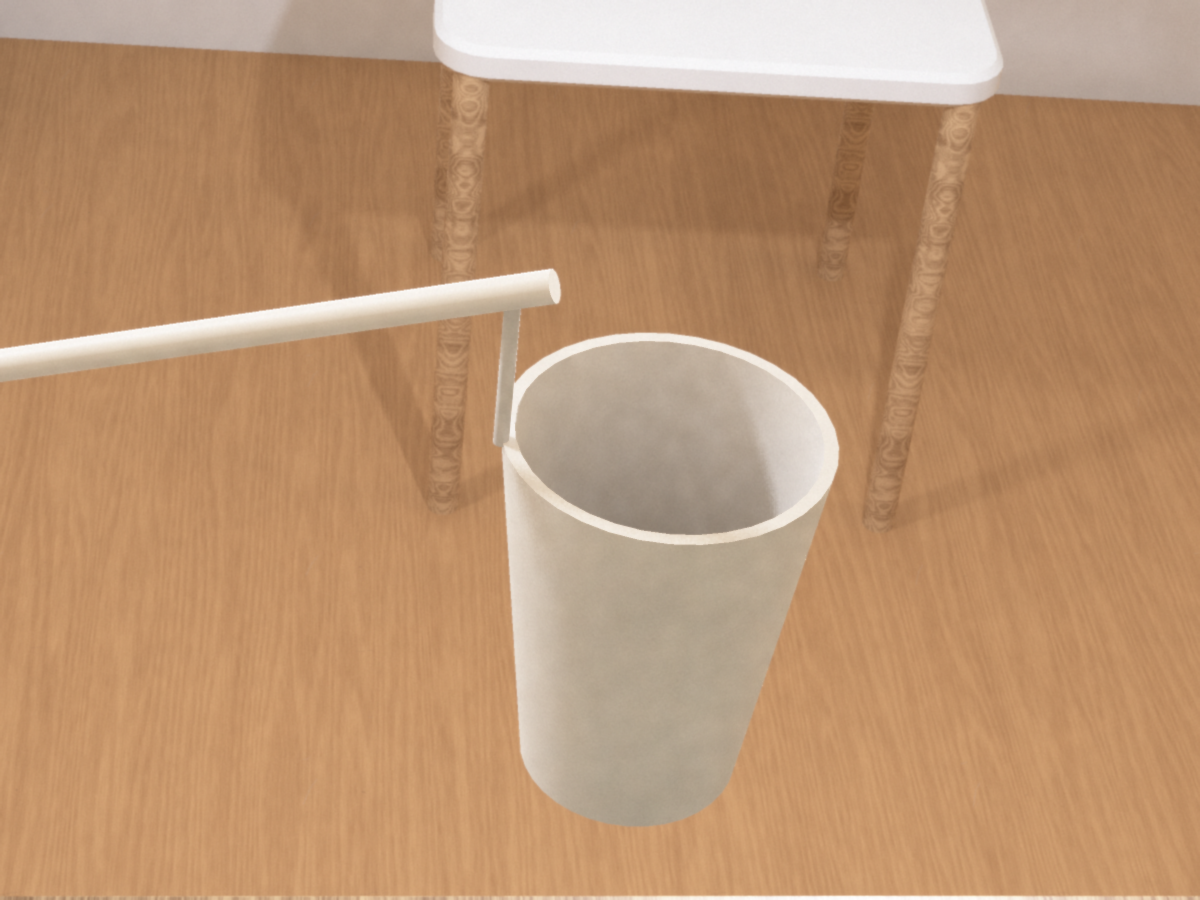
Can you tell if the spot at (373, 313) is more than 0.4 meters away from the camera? Yes
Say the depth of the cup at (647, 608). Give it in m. 0.54 meters
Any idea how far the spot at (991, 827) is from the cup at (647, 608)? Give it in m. 1.55 meters
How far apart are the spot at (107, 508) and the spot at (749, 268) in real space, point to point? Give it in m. 0.71 meters
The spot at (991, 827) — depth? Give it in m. 2.04 meters
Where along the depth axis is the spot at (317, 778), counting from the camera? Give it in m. 2.02 meters
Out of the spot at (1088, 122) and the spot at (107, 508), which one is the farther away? The spot at (1088, 122)
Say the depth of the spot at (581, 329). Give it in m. 2.50 meters
